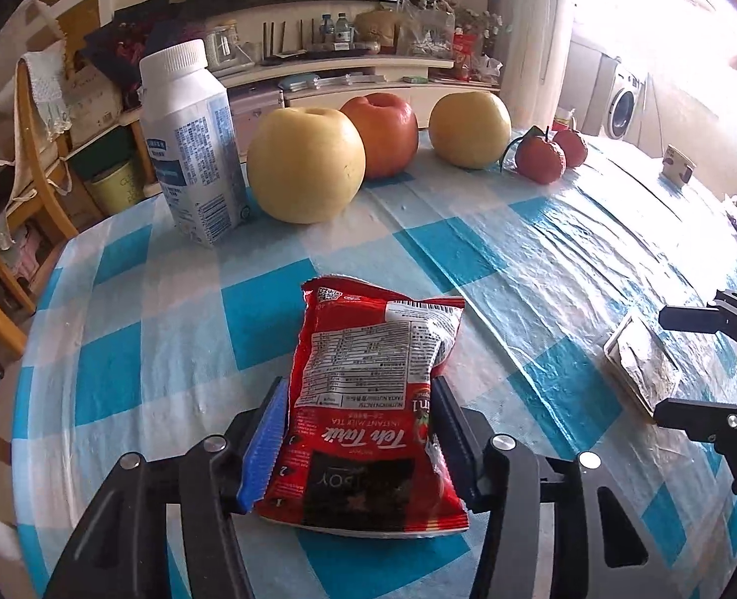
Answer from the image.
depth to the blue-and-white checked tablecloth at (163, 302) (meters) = 0.154
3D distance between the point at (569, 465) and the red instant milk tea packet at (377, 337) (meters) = 0.085
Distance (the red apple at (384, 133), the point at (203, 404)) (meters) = 0.208
